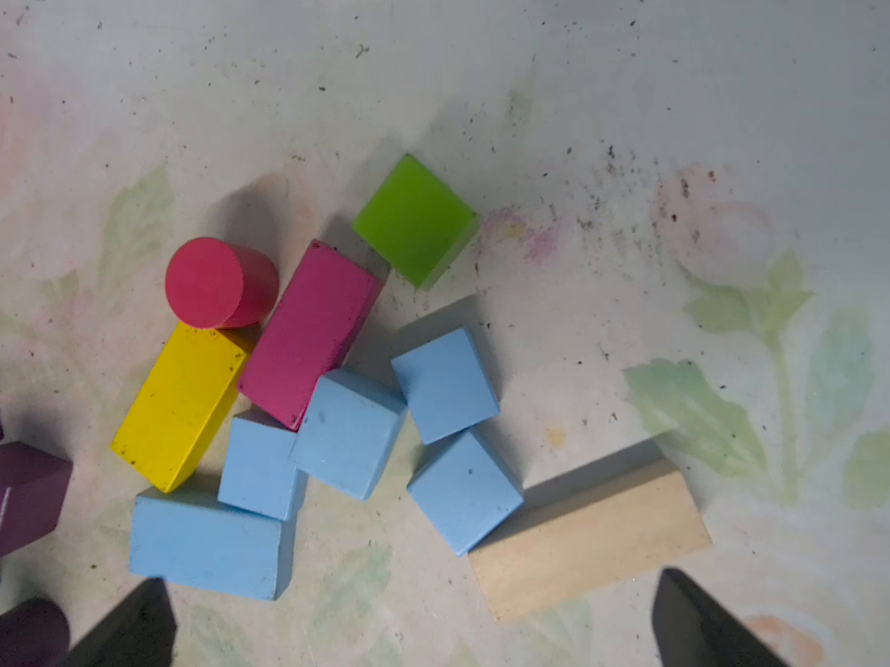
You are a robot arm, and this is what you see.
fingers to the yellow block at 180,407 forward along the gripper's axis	0.095 m
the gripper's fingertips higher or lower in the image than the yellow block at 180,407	lower
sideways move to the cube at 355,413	0.016 m left
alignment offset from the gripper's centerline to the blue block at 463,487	0.020 m right; 0.045 m down
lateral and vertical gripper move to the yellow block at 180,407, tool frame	0.085 m left; 0.034 m down
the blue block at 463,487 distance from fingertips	0.086 m
